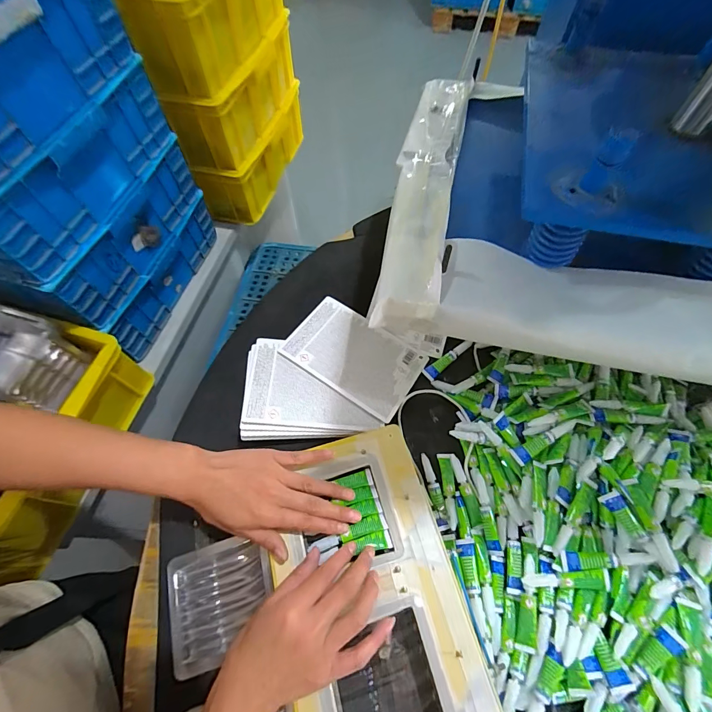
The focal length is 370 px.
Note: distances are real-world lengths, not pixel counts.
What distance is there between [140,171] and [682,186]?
71.3cm

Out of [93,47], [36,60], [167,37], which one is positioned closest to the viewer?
[36,60]

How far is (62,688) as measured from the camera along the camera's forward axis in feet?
1.046

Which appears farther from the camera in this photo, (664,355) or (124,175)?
(124,175)

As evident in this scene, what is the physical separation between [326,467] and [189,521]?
17.3cm

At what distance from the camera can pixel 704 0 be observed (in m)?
0.473

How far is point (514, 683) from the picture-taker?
1.119 feet

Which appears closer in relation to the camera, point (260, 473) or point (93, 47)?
point (260, 473)

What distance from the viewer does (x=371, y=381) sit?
47.1 centimetres

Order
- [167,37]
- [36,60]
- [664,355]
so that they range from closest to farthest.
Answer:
[664,355] < [36,60] < [167,37]

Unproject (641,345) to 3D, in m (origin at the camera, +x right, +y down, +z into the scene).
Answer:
(0.255, -0.010, 0.330)

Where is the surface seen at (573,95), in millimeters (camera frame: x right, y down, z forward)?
(224, -269, 382)

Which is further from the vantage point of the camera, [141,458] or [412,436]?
[412,436]

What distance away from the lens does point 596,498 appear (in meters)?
0.378

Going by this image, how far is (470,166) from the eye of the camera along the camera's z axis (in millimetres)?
450

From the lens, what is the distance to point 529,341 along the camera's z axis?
0.354 metres

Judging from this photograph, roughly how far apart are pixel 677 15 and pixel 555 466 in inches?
24.42

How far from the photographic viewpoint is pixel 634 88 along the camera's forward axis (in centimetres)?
37.7

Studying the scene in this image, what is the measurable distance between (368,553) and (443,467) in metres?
0.131

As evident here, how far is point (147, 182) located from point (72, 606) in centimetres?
60.7

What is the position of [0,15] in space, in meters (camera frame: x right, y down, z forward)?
(-0.368, -0.351, 0.382)

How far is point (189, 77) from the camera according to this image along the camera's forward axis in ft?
2.025

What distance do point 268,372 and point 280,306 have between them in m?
0.127
